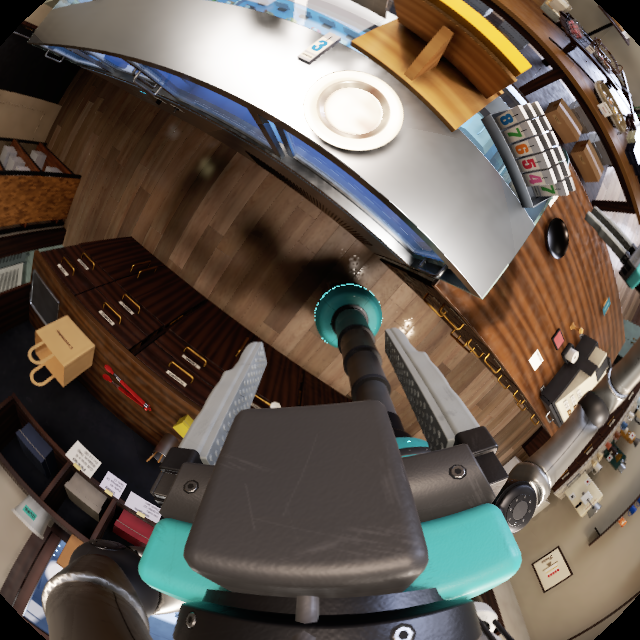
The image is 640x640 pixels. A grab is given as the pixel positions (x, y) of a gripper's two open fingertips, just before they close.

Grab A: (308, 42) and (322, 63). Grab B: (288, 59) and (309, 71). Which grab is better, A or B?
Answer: A

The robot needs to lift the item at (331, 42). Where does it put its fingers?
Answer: [[308, 44], [329, 54]]

